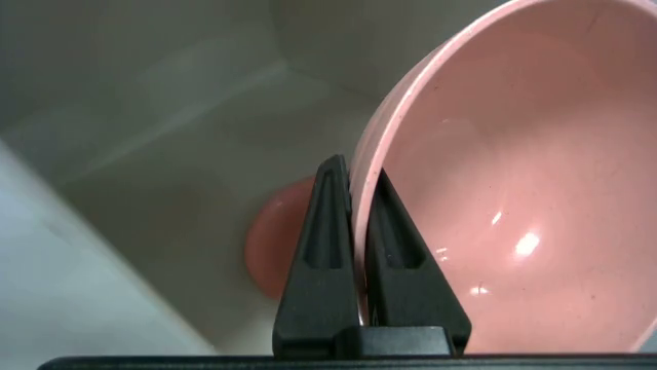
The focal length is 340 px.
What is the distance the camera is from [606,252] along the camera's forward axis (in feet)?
0.504

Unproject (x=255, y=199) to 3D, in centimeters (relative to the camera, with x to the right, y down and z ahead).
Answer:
(-9.2, 1.3, 42.5)

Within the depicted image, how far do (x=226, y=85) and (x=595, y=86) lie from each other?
22.13 inches

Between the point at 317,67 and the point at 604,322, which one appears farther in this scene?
the point at 317,67

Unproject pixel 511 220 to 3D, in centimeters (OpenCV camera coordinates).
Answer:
(9.4, 1.6, 17.0)

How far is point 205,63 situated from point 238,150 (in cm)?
17.1

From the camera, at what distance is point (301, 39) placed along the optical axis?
1.884ft

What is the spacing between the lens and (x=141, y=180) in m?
0.475

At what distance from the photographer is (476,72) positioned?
13.8cm

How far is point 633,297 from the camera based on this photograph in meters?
0.146

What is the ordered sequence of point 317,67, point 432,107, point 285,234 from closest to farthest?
1. point 432,107
2. point 285,234
3. point 317,67

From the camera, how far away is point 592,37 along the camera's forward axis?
0.400 feet

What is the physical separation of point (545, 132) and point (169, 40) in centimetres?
52.0

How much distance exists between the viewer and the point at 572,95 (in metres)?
0.144

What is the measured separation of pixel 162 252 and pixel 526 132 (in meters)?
0.372

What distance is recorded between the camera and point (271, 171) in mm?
461

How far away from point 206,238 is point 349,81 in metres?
0.325

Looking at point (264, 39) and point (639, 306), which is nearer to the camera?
point (639, 306)

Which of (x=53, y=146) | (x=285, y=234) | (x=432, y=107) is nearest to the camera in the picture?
(x=432, y=107)

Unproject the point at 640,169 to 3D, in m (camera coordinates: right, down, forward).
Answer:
(0.136, -0.009, 0.145)

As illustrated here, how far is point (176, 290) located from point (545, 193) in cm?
33.6

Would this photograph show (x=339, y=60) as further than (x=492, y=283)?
Yes

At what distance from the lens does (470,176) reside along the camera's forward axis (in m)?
0.167
